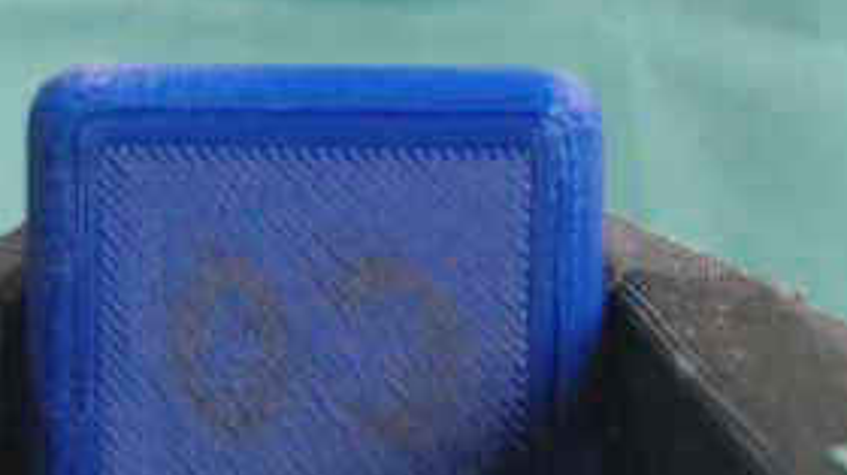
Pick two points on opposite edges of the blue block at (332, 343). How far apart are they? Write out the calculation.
True size: about 3.8 cm
Edges: (31, 343), (597, 343)
Size in the image = 597 - 31 = 566 px
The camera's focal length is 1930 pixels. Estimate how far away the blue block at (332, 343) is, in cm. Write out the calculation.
Distance = focal length * true size / size in the image = 1930 * 3.8 / 566 = 13.0 cm
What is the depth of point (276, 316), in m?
0.125
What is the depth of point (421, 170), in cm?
12.5
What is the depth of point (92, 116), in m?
0.126
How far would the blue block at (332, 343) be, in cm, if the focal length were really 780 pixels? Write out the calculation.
Distance = focal length * true size / size in the image = 780 * 3.8 / 566 = 5.2 cm
